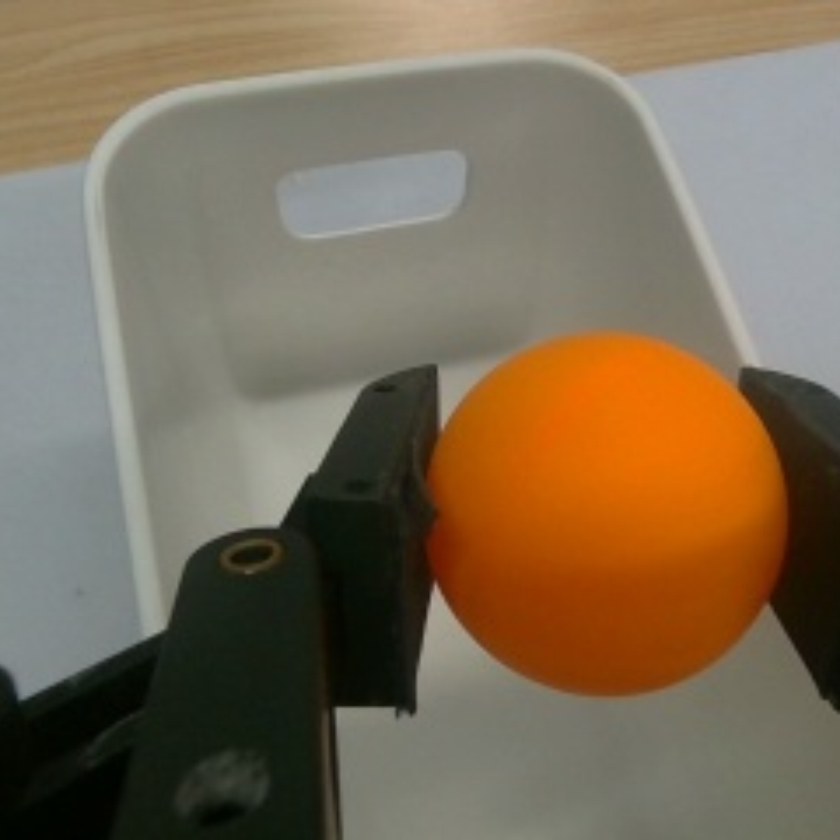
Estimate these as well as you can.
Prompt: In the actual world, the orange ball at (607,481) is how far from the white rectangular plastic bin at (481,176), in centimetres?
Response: 10.7 centimetres.

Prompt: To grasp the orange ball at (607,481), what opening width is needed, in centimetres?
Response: 4.0 centimetres.

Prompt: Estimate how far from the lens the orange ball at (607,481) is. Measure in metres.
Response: 0.081 metres.

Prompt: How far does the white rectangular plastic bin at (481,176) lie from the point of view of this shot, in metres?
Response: 0.167 metres.

